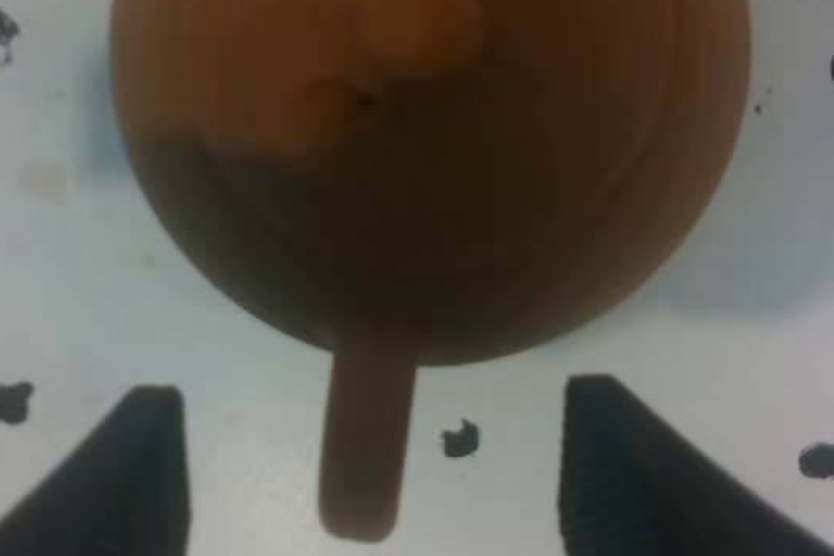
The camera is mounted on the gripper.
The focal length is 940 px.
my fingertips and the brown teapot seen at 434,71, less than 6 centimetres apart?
Yes.
